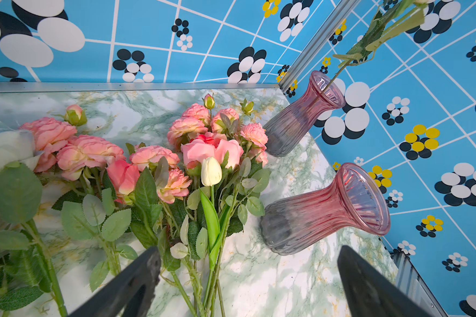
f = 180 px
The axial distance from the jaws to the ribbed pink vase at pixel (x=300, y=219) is 16.4 cm.
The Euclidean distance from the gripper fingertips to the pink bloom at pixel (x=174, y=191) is 23.0 cm.
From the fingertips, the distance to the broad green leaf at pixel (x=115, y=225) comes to 23.4 cm.
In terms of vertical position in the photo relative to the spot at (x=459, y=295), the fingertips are further up.
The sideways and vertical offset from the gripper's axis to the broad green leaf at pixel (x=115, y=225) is 17.6 cm left and 10.5 cm down.
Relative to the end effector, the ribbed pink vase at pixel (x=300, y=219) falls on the right.
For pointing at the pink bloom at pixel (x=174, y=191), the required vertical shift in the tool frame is down.
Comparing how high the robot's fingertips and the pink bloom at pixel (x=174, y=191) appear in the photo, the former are lower.
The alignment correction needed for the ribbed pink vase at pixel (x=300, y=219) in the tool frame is 9.4 cm right and 14.5 cm down.
